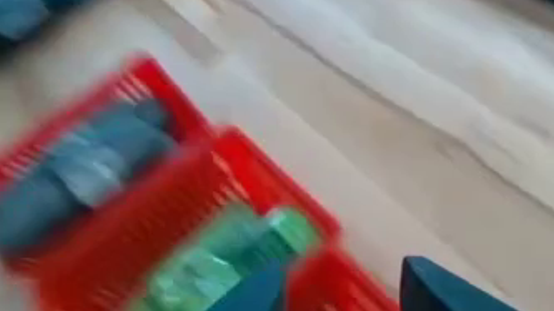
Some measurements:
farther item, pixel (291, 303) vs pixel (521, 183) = pixel (521, 183)
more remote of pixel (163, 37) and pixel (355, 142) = pixel (163, 37)
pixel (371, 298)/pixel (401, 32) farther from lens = pixel (401, 32)
